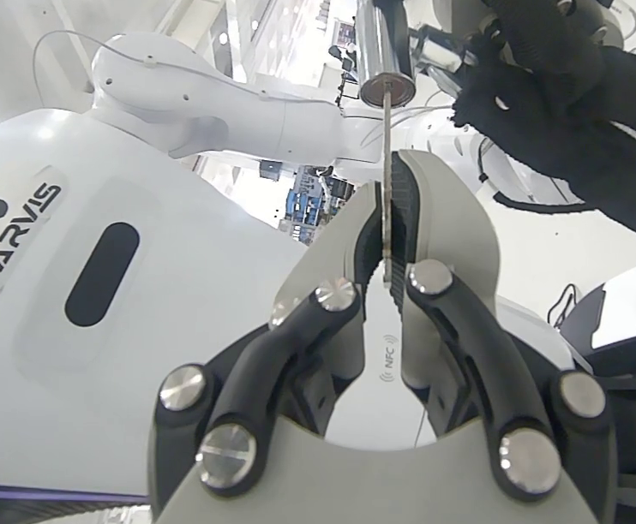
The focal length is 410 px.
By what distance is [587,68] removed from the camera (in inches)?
4.58

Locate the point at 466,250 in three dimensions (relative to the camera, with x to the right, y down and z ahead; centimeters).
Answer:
(3.5, -0.2, 9.6)

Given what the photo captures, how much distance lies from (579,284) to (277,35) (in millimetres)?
5022

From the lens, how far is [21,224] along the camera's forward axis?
26.7 cm

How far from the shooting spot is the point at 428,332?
0.289 feet

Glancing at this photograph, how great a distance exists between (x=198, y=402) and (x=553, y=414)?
60 mm

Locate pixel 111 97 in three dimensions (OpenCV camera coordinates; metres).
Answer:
(-0.215, -0.169, 0.419)

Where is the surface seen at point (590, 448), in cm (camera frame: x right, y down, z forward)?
(4.2, 2.9, 6.4)

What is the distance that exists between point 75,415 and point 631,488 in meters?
0.826

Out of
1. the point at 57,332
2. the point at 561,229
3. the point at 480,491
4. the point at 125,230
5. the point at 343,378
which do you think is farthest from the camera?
the point at 561,229

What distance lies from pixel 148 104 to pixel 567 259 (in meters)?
1.434

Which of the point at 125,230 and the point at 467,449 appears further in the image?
the point at 125,230

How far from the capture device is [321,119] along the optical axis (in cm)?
45.1

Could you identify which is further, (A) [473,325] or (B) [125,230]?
(B) [125,230]

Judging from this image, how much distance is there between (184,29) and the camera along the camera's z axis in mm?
4368

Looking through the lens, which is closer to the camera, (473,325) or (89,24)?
(473,325)

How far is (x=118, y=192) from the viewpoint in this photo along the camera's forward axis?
12.25 inches

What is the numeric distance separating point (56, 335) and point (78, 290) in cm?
2.8

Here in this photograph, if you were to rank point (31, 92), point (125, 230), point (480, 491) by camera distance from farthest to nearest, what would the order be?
point (31, 92) > point (125, 230) > point (480, 491)

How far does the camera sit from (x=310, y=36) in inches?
197.96

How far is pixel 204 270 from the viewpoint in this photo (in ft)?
1.107

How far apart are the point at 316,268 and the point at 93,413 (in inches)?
9.43

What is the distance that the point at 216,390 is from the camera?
3.19 inches
